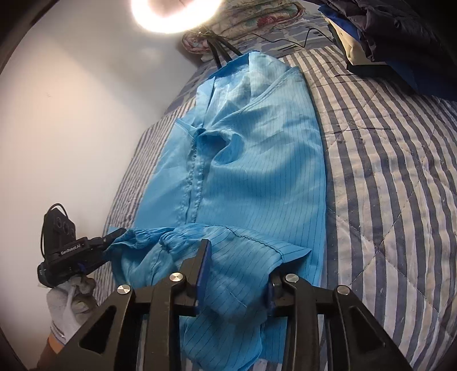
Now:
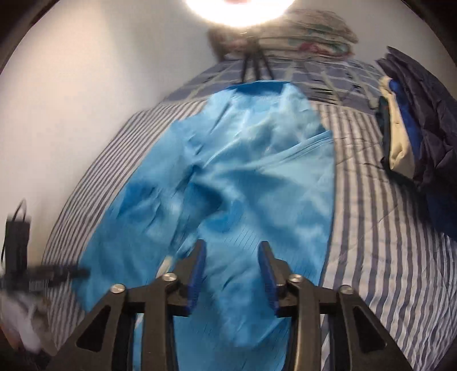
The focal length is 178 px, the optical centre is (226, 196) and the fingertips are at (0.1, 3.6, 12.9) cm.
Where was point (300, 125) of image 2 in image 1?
[270, 73]
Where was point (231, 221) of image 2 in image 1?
[236, 152]
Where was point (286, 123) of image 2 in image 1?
[258, 77]
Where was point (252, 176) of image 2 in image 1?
[242, 116]
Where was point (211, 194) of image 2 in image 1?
[216, 141]
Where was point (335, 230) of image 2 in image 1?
[324, 124]
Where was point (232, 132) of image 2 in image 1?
[222, 103]
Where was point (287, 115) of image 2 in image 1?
[257, 71]
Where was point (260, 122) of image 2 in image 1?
[238, 85]
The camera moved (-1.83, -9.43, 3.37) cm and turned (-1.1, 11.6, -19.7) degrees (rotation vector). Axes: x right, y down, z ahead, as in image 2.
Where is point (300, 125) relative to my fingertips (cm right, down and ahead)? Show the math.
In image 1: (270, 73)
Lens distortion: too large to triangulate
Depth ≈ 26.4 cm
Right of the camera ≈ 12.6 cm
Down from the camera ≈ -12.0 cm
From the fingertips = (right, down, depth) - fingertips = (12.6, -12.0, 26.4) - (0.1, 3.6, 12.9) = (12.5, -15.6, 13.5) cm
Would closing now pinch that exact spot? no
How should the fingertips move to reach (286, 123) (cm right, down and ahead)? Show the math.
In image 1: (258, 77)
Lens distortion: too large to triangulate
Depth ≈ 26.5 cm
Right of the camera ≈ 10.0 cm
Down from the camera ≈ -12.0 cm
From the fingertips = (right, down, depth) - fingertips = (10.0, -12.0, 26.5) - (0.1, 3.6, 12.9) = (9.9, -15.6, 13.6) cm
Would closing now pinch that exact spot? no
